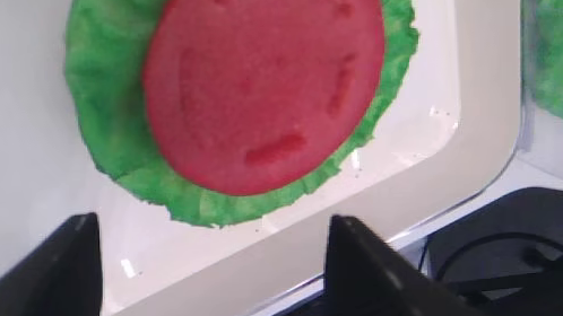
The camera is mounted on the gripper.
How far vertically does the slice at (263, 63) sit from the gripper's forward line, in the gripper's own frame? In mm, please. Tell me briefly.

Offset is 22mm up.

